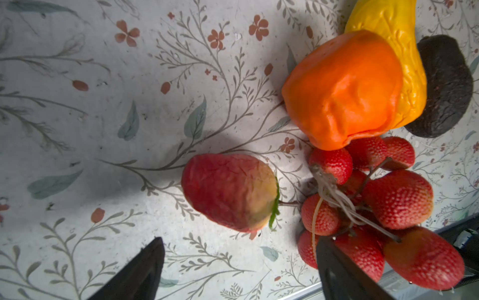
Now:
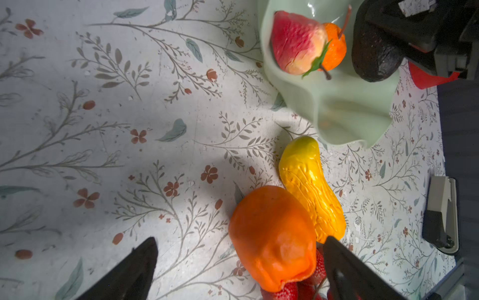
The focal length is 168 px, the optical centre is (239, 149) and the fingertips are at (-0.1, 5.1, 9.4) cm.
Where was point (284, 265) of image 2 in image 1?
[358, 111]
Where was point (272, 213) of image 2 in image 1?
[352, 45]
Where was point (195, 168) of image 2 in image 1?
[242, 17]
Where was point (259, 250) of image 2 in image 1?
[330, 87]
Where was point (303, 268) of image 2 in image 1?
[379, 122]
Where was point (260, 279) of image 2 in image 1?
[322, 133]
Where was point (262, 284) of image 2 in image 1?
[322, 141]
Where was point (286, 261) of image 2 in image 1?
[362, 105]
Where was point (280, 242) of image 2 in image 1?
[361, 75]
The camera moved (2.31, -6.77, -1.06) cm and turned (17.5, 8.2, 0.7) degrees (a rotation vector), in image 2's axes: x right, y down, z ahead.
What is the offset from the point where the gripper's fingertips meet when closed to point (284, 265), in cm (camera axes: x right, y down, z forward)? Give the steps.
Match in image 1: (358, 111)
Lens distortion: small, but non-square pixels can throw off triangulation
Depth ≈ 11.9 cm
Right of the camera ≈ 3.2 cm
Down from the camera ≈ 7.6 cm
From the fingertips = (right, down, depth) − fingertips = (3.2, 7.6, 11.9) − (-0.1, 5.1, 9.4) = (3.3, 2.5, 2.5) cm
If I closed now, would that point be between the fingertips? no
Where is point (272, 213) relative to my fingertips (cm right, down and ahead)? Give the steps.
Match in image 1: (352, 45)
Lens distortion: small, but non-square pixels can throw off triangulation
Depth ≈ 12.6 cm
Right of the camera ≈ 2.5 cm
Down from the camera ≈ 4.4 cm
From the fingertips = (right, down, depth) − fingertips = (2.5, 4.4, 12.6) − (-0.1, 5.1, 9.4) = (2.6, -0.7, 3.2) cm
If I closed now, would that point be between the fingertips? no
